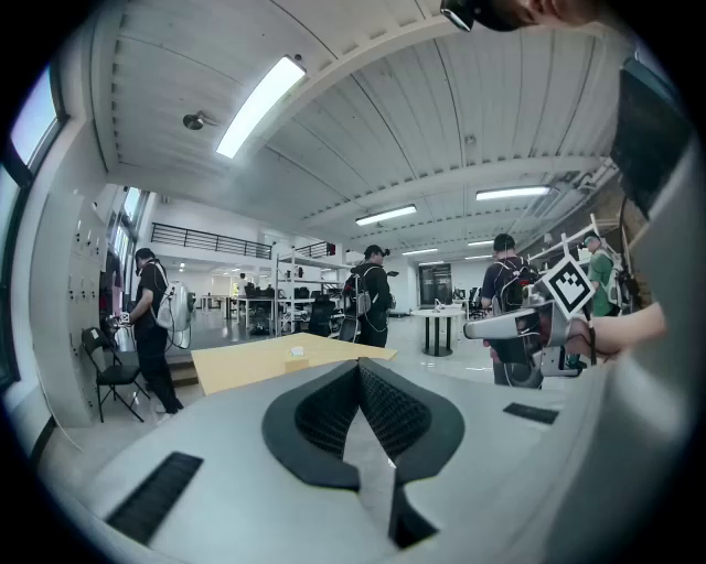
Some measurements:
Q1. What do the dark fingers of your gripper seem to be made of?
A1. They seem to be made of a black rubber or flexible plastic with a textured inner surface.

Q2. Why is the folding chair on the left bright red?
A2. It isn't red; it's black.

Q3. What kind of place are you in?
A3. I'm in a large, open indoor workspace with several people, tables and shelves.

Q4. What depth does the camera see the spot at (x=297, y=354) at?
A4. 0.75 m.

